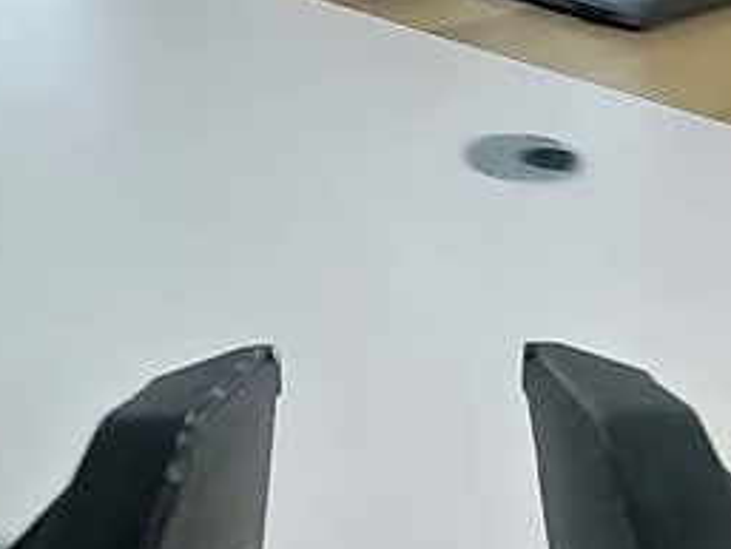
| the spot at pixel <140, 453> range from camera | 6.9 cm |
| camera depth of the spot at pixel <217, 385> | 8.1 cm |
| depth to the spot at pixel <632, 465> | 6.7 cm |
| spatial distance the spot at pixel <169, 496> to the spot at pixel <140, 453> | 0.5 cm |
| real distance the spot at pixel <15, 547> to the spot at pixel <667, 433> | 5.2 cm |
| less depth (the spot at pixel <169, 496> vs the spot at pixel <541, 453>) | the spot at pixel <169, 496> |
| the spot at pixel <15, 547> depth estimate | 6.2 cm |
| depth of the spot at pixel <667, 433> | 7.1 cm |
